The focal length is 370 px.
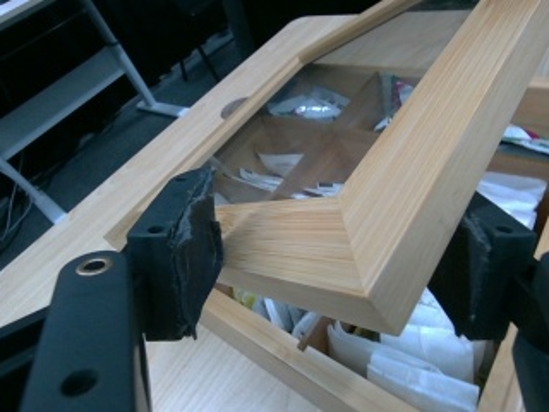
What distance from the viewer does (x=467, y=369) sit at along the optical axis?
15.7cm

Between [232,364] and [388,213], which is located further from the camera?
[232,364]

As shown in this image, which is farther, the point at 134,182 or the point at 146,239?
the point at 134,182

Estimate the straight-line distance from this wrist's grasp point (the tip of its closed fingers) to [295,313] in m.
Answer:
0.102

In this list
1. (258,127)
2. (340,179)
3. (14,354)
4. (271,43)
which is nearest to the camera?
(14,354)

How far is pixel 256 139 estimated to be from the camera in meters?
0.305

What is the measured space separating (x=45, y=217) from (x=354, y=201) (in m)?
1.944

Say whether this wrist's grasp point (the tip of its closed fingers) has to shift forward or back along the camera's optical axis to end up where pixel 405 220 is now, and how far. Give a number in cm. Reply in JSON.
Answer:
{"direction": "back", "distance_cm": 3.7}

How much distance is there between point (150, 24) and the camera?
2202 millimetres

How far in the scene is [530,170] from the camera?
7.44 inches

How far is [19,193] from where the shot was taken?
1.872 meters

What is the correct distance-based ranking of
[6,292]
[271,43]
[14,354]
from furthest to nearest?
[271,43]
[6,292]
[14,354]

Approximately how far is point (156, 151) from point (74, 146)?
1892mm

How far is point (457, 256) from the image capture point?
83 mm

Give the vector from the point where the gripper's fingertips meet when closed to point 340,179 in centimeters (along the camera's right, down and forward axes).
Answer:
(3.5, -2.1, 15.7)

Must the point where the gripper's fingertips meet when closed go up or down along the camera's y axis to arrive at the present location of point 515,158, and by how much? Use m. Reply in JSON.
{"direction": "up", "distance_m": 0.027}

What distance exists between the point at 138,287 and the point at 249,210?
0.076 metres

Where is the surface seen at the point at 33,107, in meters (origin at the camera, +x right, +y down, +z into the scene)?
(-1.112, -0.456, 1.746)

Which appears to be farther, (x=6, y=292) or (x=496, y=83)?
(x=6, y=292)

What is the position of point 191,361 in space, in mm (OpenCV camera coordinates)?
(-57, 108, 259)

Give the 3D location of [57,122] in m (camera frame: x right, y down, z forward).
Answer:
(-1.048, -0.403, 1.828)

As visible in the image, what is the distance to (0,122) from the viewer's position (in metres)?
1.665

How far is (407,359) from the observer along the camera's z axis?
149 mm

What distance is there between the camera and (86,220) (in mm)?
420

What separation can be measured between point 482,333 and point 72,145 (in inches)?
92.12

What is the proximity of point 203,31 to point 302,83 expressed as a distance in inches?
94.11

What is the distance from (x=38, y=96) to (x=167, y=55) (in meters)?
0.848
